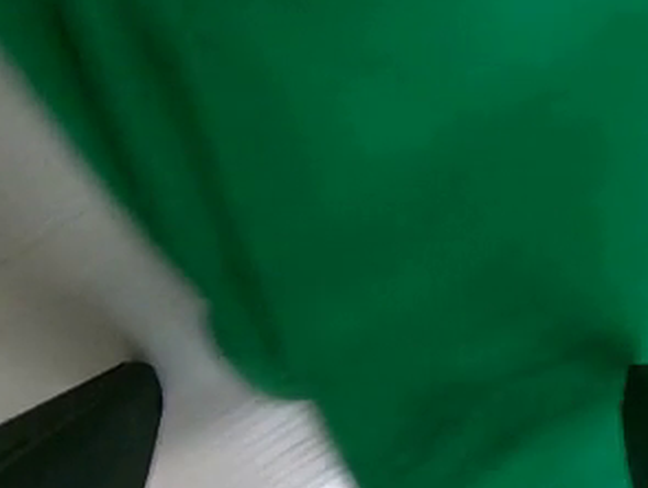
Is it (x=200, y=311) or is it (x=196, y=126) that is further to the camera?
(x=200, y=311)

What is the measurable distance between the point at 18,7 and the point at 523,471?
13.8 cm

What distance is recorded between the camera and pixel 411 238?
144 mm

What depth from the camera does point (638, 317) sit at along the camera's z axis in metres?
0.176

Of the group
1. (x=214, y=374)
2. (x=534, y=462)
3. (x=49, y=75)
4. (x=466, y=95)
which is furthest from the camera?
(x=534, y=462)

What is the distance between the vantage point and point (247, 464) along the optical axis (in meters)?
0.177

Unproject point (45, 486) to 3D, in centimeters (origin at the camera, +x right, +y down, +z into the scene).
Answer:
(-3.5, 3.1, 11.2)

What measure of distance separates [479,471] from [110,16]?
0.401 feet

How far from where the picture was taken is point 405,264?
0.480ft

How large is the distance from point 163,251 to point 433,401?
0.207ft

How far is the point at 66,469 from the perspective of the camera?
11.8 cm

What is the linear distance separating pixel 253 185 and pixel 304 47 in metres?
0.022

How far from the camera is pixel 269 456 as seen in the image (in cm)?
17.8

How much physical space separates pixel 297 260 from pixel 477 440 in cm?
6.5

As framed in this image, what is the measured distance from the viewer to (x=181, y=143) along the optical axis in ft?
0.400

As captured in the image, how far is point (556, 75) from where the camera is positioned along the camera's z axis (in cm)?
13.6

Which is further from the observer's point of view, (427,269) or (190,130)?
(427,269)

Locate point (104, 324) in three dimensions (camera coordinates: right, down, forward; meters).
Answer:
(-0.034, 0.013, 0.141)

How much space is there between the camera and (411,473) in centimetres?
17.7

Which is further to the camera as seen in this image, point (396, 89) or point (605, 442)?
point (605, 442)

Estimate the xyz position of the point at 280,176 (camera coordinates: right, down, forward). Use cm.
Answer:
(-0.6, -1.0, 12.9)

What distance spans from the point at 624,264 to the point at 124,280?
3.73 inches

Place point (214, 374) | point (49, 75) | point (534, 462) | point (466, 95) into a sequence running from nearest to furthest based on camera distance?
point (49, 75), point (466, 95), point (214, 374), point (534, 462)
